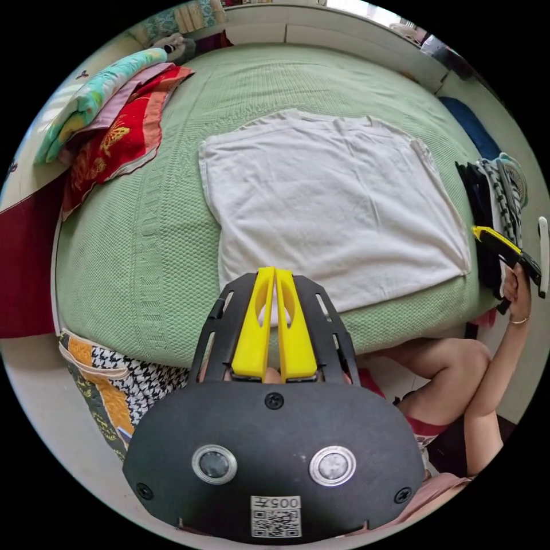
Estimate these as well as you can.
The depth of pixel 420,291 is 23.8 cm.
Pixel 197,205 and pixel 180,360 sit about 28.0 cm from each other.
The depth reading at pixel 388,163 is 23.1 cm.
